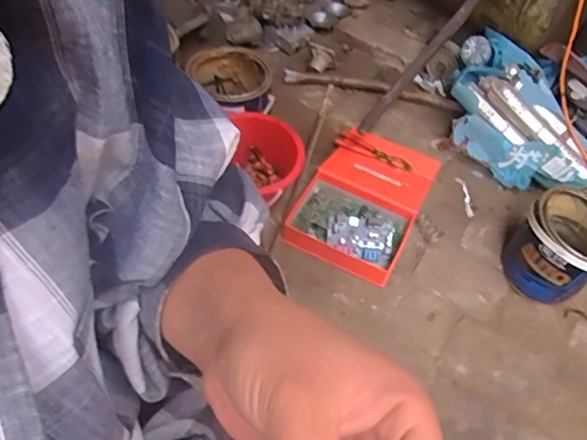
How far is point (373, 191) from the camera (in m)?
1.022
